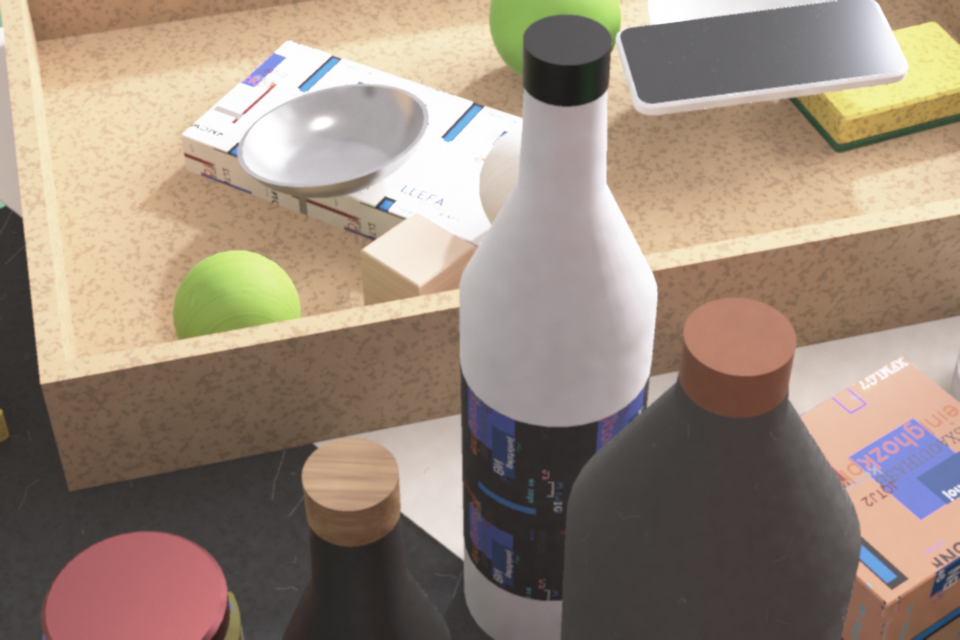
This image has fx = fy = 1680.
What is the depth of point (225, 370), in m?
0.788
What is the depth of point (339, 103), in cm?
96.7
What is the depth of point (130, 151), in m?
1.004
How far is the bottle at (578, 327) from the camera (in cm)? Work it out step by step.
True span ≈ 7.3 cm
Opposite edges: (460, 327), (653, 327)
Apparent span = 653 - 460 = 193 px
Depth = focal length * true span / apparent span = 1680 * 7.3 / 193 = 63.5 cm
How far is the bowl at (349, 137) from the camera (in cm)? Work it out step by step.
True span ≈ 10.5 cm
Opposite edges: (239, 160), (428, 122)
Apparent span = sqrt((428 - 239)^2 + (160 - 122)^2) = 193 px
Depth = focal length * true span / apparent span = 1680 * 10.5 / 193 = 91.4 cm
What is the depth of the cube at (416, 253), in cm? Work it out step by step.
True span ≈ 5.8 cm
Opposite edges: (361, 264), (470, 244)
Apparent span = sqrt((470 - 361)^2 + (264 - 244)^2) = 111 px
Depth = focal length * true span / apparent span = 1680 * 5.8 / 111 = 87.8 cm
